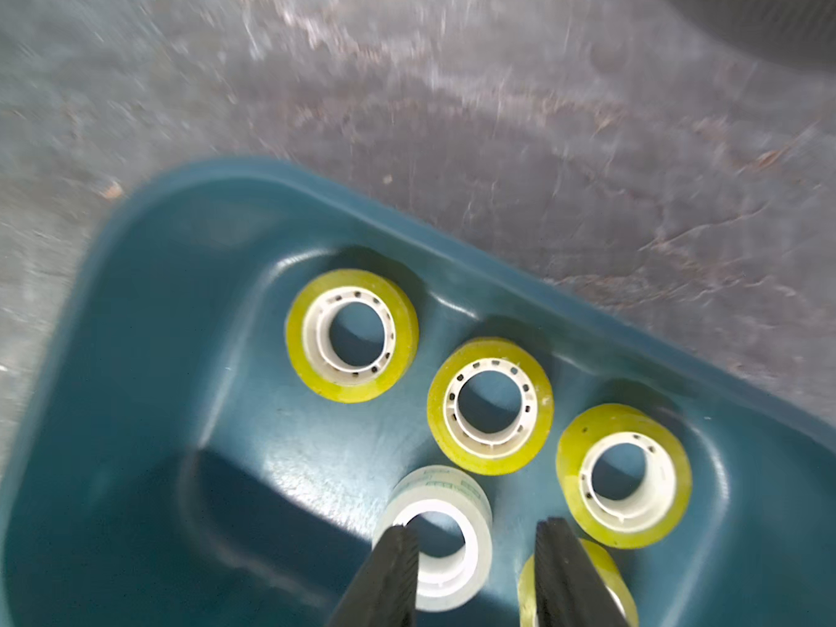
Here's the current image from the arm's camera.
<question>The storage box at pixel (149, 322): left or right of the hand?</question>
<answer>Left.</answer>
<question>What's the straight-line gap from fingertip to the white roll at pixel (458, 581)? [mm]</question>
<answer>80 mm.</answer>
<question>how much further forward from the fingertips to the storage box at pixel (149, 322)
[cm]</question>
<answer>6.2 cm.</answer>
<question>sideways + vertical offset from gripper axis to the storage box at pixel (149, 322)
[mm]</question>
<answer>Left 112 mm / up 25 mm.</answer>
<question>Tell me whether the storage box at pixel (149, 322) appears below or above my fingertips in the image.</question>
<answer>Above.</answer>
